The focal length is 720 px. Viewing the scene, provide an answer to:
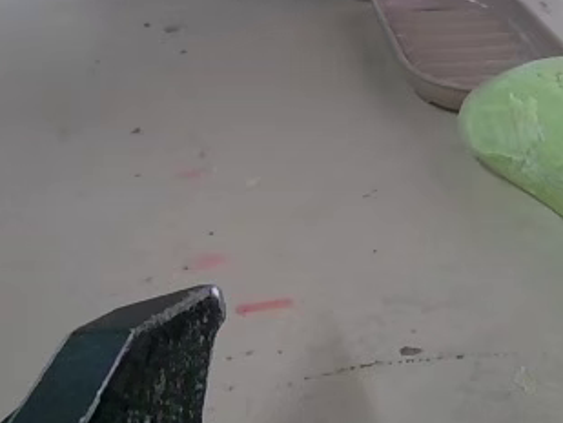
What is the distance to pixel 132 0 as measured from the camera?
294 millimetres

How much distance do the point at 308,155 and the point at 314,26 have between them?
0.315 ft

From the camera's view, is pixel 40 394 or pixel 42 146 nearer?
pixel 40 394

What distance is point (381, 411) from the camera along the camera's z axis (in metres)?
0.120

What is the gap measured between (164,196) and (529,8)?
0.550 ft

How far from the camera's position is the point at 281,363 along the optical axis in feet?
0.427

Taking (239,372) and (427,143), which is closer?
(239,372)

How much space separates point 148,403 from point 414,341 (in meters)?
0.067

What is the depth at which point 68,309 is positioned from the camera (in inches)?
5.72

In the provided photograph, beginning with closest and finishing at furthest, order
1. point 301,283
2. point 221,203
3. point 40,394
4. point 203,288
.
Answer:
point 40,394
point 203,288
point 301,283
point 221,203

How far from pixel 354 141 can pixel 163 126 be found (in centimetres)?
5.3

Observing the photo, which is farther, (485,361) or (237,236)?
(237,236)

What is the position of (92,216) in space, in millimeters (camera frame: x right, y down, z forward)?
(-43, 1, 172)

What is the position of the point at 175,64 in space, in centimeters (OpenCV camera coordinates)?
(-3.3, -4.7, 24.2)

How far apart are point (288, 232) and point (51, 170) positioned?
6.5 cm

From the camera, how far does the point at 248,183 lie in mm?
182

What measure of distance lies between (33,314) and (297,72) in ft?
0.405

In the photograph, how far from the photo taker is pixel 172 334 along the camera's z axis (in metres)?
0.088

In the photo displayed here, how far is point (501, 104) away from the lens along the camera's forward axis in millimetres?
173

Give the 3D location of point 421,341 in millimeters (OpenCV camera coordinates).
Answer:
(26, 25, 132)

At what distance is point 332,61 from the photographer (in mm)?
243

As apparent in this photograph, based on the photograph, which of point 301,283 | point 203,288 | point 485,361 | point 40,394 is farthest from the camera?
point 301,283

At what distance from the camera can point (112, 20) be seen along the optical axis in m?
0.276
